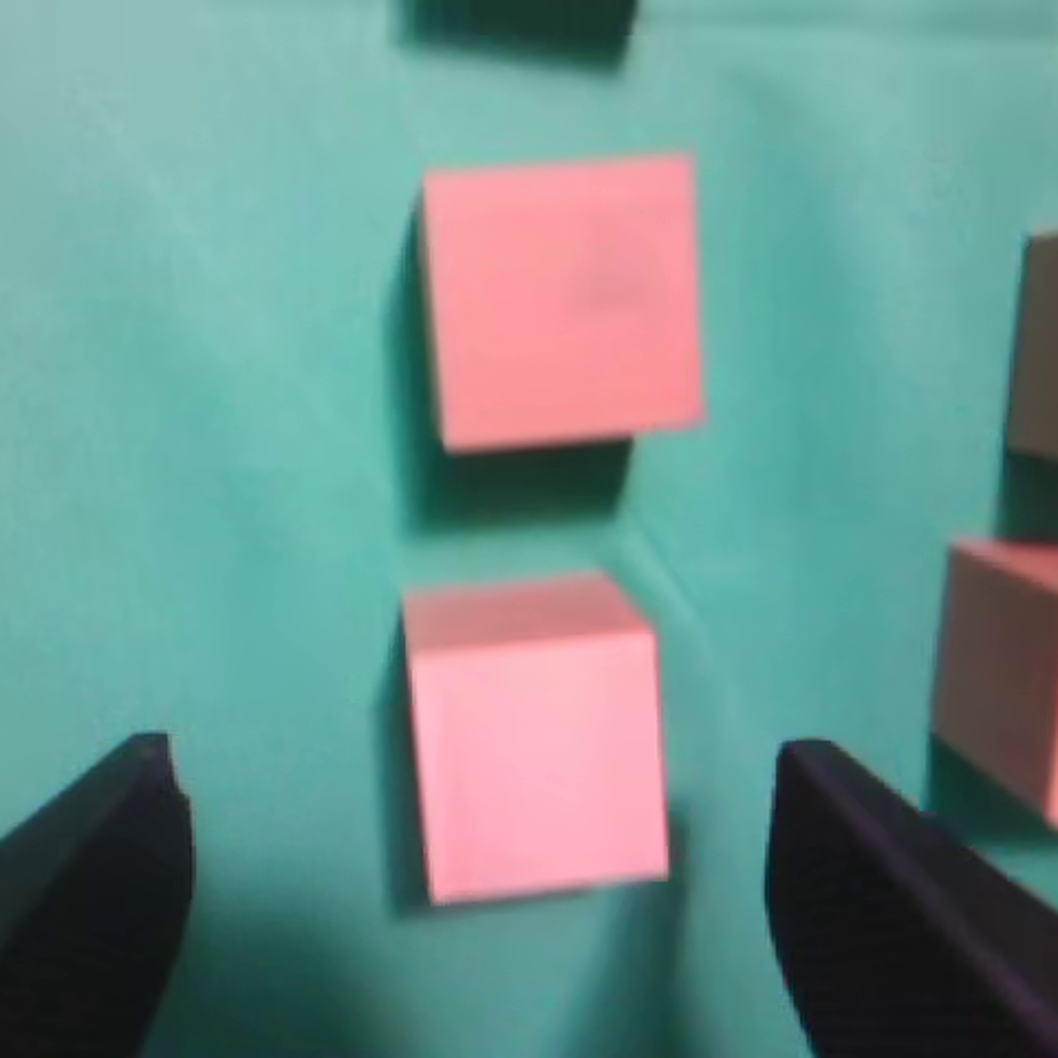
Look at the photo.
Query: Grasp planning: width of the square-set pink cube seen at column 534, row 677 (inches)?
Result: I'd estimate 1.2 in.
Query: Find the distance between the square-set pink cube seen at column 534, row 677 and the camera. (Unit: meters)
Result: 0.128 m or so.
